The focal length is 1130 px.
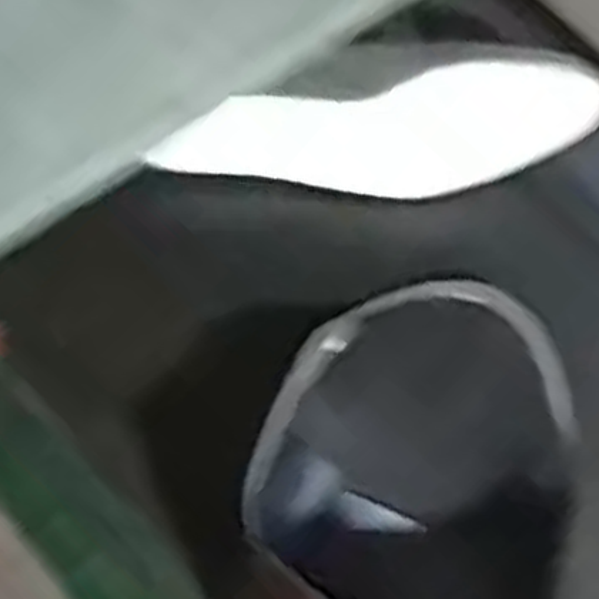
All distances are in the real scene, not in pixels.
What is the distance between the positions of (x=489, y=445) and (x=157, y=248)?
0.267 metres

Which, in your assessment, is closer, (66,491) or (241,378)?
(66,491)

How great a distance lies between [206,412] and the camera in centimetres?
82.6

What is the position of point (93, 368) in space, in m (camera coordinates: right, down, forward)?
(-0.148, 0.050, 0.803)

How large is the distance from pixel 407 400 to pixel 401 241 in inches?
6.53

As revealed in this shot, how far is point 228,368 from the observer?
823mm

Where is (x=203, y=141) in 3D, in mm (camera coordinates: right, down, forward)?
(-62, -102, 730)

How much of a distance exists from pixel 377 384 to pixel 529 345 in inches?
3.89

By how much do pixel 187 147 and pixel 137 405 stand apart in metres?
0.205

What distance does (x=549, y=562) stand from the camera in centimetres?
56.7

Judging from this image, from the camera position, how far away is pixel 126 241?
2.507 ft

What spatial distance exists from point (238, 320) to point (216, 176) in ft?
0.367

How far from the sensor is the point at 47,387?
0.795m

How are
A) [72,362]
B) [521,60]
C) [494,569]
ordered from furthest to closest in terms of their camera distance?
1. [72,362]
2. [521,60]
3. [494,569]

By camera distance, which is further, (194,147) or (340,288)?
(340,288)

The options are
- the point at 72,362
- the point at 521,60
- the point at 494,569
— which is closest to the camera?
the point at 494,569

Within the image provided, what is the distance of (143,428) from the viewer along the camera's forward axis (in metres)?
0.827

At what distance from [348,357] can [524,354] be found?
0.107m

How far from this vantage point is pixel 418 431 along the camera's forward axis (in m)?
0.651

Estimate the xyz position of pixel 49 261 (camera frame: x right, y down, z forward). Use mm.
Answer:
(-170, -26, 757)

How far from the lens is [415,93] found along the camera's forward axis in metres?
0.706

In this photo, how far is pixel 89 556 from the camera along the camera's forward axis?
62.4 centimetres

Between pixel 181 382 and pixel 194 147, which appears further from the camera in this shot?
pixel 181 382
